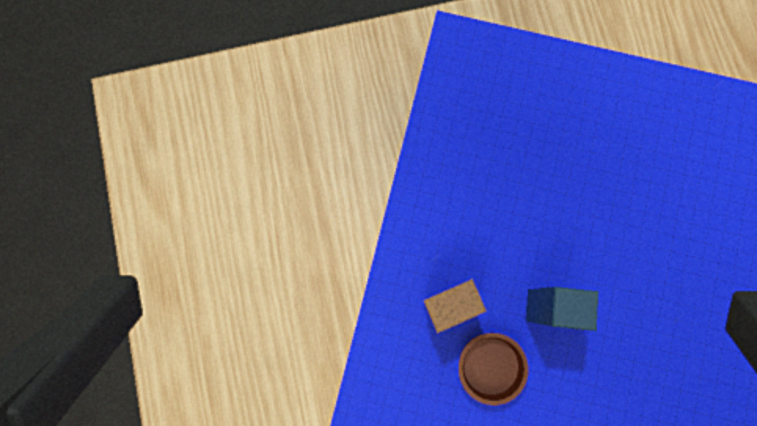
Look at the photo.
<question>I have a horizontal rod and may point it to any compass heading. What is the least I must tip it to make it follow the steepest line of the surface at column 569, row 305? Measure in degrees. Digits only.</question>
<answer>0</answer>
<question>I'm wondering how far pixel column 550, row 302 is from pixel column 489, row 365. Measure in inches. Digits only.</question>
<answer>3.3</answer>
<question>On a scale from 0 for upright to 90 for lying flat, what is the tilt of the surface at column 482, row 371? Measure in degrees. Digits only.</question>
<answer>90</answer>
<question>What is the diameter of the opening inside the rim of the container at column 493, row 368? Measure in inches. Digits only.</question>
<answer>1.4</answer>
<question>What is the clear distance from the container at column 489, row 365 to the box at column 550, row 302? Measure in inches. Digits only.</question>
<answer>0.6</answer>
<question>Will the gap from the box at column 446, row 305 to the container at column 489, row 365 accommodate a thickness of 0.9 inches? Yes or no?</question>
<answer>No.</answer>
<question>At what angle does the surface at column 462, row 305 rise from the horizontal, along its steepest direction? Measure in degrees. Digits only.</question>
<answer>0</answer>
